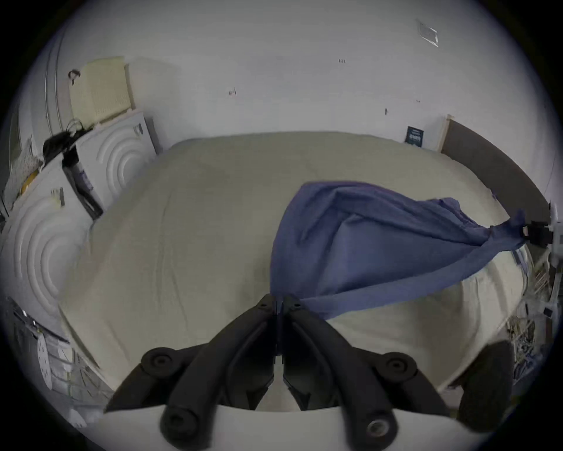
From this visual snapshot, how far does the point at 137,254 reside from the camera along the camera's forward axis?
11.20 inches

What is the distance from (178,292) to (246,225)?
0.183 metres

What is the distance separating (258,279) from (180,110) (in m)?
1.166

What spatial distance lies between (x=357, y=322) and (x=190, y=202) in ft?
1.482

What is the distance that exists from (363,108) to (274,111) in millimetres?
555

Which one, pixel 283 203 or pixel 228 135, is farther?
pixel 228 135

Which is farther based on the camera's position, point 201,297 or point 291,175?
point 291,175

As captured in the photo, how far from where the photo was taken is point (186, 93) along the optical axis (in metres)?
0.705

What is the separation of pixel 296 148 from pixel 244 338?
67.2cm

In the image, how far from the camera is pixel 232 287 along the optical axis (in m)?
0.243

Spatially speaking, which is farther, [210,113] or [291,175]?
[210,113]

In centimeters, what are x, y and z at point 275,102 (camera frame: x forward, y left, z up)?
(80.2, 3.7, 72.4)

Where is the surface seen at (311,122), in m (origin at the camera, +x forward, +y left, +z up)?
(0.887, -0.183, 0.639)

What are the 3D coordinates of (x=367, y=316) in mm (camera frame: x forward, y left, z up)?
(202, -127, -134)

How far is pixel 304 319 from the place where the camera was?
80mm

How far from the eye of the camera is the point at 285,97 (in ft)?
2.555

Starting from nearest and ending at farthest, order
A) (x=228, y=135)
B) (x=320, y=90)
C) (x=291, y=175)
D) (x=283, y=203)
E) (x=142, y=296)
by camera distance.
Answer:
1. (x=142, y=296)
2. (x=283, y=203)
3. (x=291, y=175)
4. (x=320, y=90)
5. (x=228, y=135)

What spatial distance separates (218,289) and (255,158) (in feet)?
1.532

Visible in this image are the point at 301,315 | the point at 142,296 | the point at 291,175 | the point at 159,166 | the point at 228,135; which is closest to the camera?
the point at 301,315

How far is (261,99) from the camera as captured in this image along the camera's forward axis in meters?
0.785

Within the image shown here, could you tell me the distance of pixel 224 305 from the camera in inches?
8.78

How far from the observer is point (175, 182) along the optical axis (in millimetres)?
484

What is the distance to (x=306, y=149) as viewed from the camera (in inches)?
24.21
